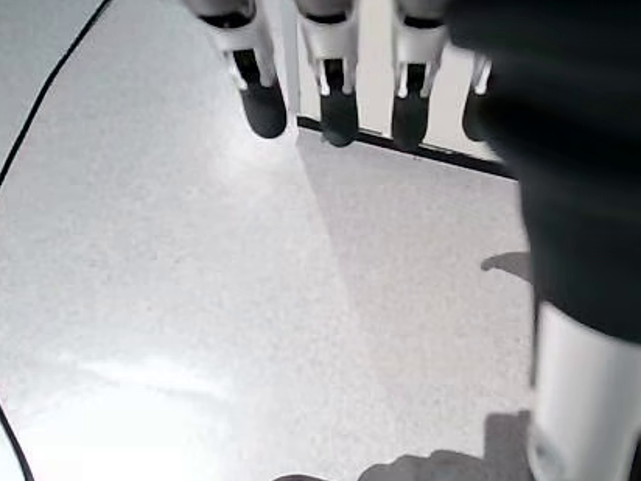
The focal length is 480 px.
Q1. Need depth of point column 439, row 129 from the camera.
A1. 60.2 cm.

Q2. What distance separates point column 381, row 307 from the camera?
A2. 55.2 cm.

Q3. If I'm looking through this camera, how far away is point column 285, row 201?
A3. 62.0 cm.

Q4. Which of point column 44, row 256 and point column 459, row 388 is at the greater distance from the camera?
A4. Point column 44, row 256.

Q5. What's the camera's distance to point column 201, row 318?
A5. 55.8 cm.

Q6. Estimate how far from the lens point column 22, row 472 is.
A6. 49.8 cm.

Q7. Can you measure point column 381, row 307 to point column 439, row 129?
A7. 23.4 cm.

